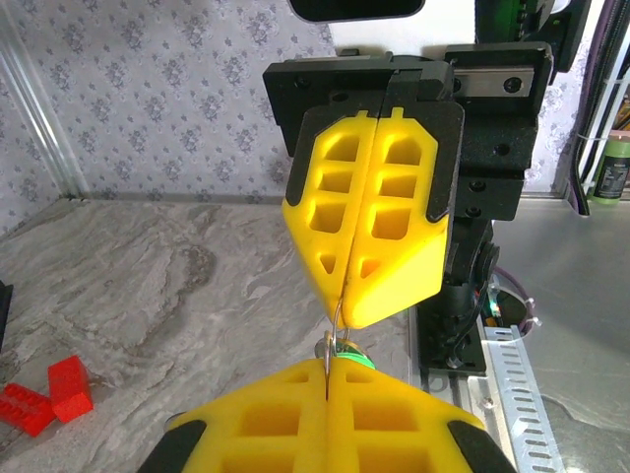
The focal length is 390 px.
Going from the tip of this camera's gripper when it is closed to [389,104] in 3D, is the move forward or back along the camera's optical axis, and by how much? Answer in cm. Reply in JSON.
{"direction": "forward", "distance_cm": 3.1}

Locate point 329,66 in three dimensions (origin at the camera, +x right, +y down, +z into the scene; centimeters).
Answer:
(0.3, -6.2, 14.0)

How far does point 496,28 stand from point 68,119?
33.49 inches

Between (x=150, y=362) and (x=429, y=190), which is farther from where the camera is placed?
(x=150, y=362)

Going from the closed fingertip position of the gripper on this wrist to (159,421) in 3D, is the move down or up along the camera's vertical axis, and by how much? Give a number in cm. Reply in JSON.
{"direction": "down", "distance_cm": 15.3}

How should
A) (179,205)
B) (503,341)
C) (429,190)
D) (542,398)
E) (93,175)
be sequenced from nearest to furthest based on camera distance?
(429,190) < (542,398) < (503,341) < (179,205) < (93,175)

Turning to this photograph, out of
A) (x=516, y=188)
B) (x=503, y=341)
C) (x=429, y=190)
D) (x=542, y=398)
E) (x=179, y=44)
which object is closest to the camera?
(x=429, y=190)

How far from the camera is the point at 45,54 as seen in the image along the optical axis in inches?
28.18

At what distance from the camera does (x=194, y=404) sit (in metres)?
0.404

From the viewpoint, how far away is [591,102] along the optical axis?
59.3 centimetres

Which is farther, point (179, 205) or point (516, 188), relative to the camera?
point (179, 205)

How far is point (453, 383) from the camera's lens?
40.8 centimetres

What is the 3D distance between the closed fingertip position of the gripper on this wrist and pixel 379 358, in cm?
36.8

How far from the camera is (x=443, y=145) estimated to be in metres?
0.113

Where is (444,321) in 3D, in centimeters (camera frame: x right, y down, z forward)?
(14.8, 10.0, 45.6)

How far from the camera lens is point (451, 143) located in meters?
0.113

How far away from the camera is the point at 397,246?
10.7cm

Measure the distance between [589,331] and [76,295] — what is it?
0.680 metres

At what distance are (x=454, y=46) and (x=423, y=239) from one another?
77mm

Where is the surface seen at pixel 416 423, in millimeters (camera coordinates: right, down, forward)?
(16, 31, 64)

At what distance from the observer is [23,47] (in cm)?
71.2

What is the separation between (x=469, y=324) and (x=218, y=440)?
0.413 meters

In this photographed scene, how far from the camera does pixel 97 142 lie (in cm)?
80.9

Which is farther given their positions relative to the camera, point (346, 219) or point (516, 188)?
point (516, 188)

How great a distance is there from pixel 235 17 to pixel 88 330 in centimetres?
52.9

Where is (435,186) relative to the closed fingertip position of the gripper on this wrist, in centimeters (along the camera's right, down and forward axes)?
(3.1, -4.9, 1.6)

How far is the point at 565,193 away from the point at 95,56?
88.9 centimetres
